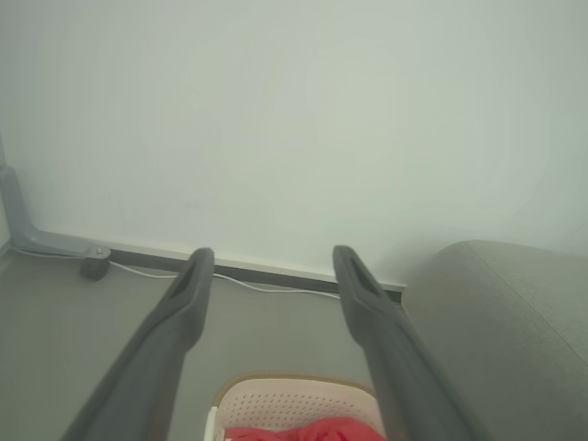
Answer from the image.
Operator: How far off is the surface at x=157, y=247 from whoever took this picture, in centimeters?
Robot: 75.4 centimeters
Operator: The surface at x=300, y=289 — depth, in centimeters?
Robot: 88.0 centimeters
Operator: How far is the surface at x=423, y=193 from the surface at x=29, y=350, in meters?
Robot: 0.917 meters
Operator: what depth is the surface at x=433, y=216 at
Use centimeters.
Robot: 80.7 centimeters
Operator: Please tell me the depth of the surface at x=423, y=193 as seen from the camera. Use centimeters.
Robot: 76.2 centimeters
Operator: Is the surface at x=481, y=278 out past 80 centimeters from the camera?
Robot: no
